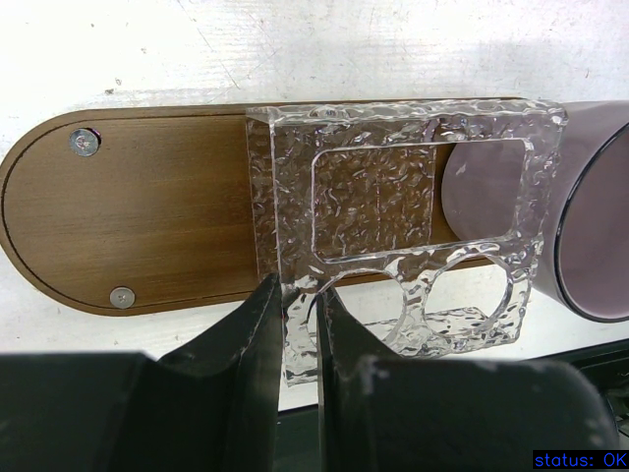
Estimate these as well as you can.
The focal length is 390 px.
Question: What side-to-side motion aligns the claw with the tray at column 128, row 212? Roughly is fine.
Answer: Left 3 inches

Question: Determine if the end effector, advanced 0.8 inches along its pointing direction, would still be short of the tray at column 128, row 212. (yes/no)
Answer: Yes

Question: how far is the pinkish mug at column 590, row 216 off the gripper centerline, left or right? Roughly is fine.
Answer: Right 6 inches

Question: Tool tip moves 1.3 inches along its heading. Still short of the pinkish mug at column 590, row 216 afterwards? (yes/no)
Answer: Yes

